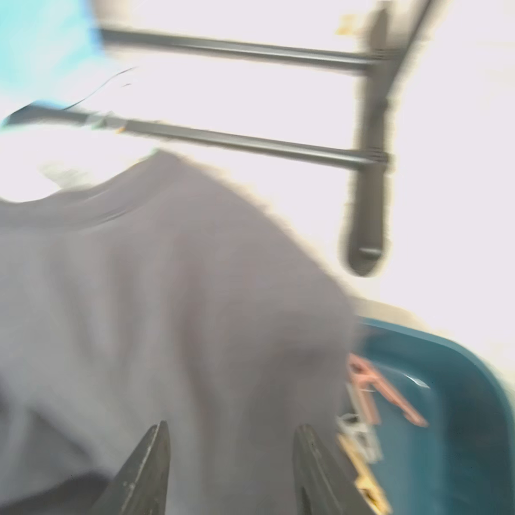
Query: From where this photo was taken, how far away is the dark grey t-shirt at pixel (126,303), in metres? Round it.
Result: Looks like 0.17 m.
Query: Which way must you shift to be aligned with the dark grey t-shirt: left or right?
Result: Going by the photo, left.
